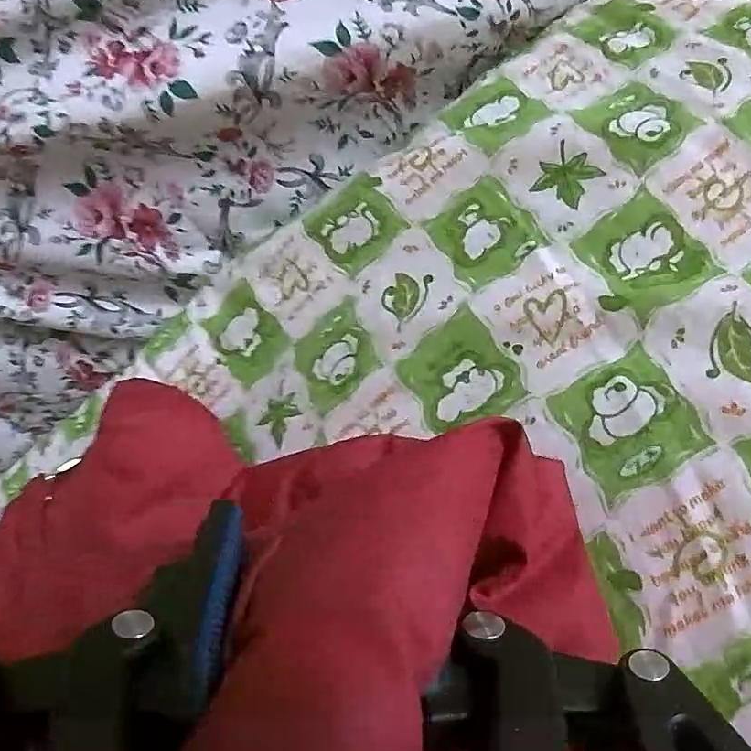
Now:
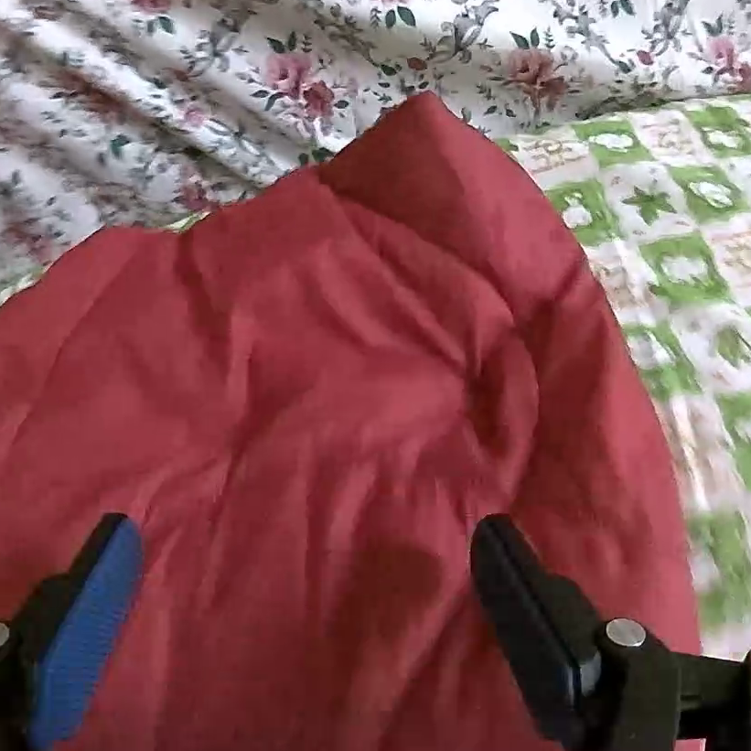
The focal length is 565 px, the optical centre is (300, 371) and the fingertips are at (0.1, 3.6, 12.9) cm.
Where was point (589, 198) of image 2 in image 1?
[489, 205]
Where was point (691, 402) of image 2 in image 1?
[701, 467]
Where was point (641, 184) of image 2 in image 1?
[547, 155]
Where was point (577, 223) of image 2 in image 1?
[484, 247]
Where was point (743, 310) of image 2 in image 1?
[739, 279]
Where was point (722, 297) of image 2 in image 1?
[704, 272]
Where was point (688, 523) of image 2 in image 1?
[726, 652]
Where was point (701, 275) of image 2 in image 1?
[666, 251]
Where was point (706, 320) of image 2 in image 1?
[693, 319]
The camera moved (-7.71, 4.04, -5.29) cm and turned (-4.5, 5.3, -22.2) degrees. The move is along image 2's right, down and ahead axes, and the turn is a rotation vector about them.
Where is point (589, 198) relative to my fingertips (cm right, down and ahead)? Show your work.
Match in image 1: (489, 205)
Lens distortion: too large to triangulate
Estimated depth ≈ 26.5 cm
Right of the camera ≈ 15.6 cm
Down from the camera ≈ -9.3 cm
Offset = (right, down, depth) - fingertips = (15.6, -9.3, 26.5) - (0.1, 3.6, 12.9) = (15.5, -12.9, 13.6) cm
Between the fingers? no
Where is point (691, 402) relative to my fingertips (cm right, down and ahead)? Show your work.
Match in image 1: (701, 467)
Lens distortion: too large to triangulate
Estimated depth ≈ 18.9 cm
Right of the camera ≈ 15.9 cm
Down from the camera ≈ 1.3 cm
Offset = (right, down, depth) - fingertips = (15.9, 1.3, 18.9) - (0.1, 3.6, 12.9) = (15.8, -2.3, 6.0) cm
Between the fingers? no
